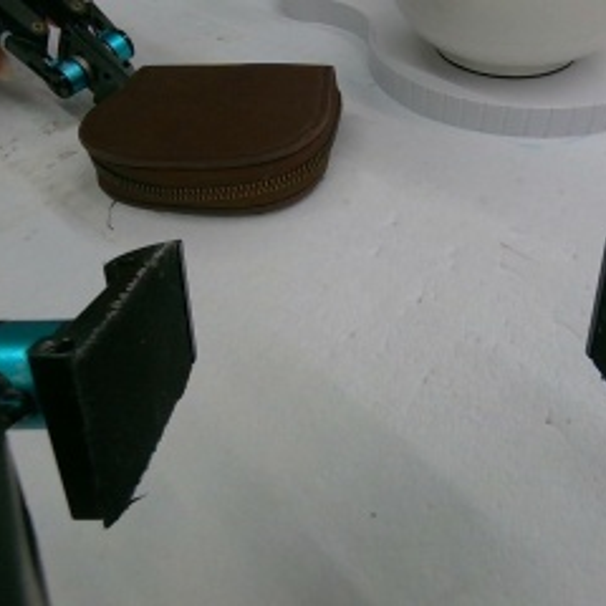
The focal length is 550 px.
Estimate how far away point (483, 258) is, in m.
0.205
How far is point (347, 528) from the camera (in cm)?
14.0
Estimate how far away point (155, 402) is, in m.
0.094
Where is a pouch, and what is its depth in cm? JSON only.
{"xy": [208, 140], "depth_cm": 21.5}
